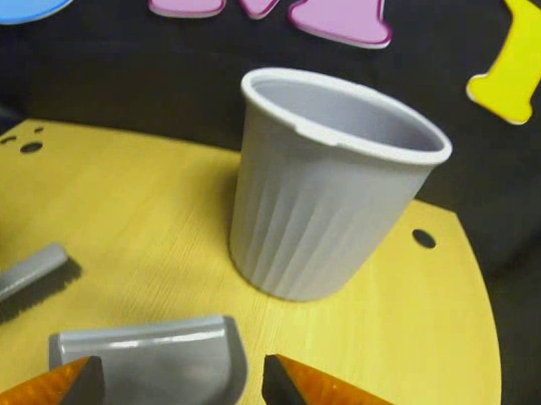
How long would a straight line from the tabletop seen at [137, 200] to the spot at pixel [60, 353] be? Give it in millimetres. 309 mm
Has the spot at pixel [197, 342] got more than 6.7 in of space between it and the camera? Yes
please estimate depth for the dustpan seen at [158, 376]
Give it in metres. 0.258 m
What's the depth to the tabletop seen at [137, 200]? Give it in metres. 0.489 m
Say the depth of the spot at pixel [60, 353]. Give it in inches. 9.4 in
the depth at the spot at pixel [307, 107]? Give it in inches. 14.7 in
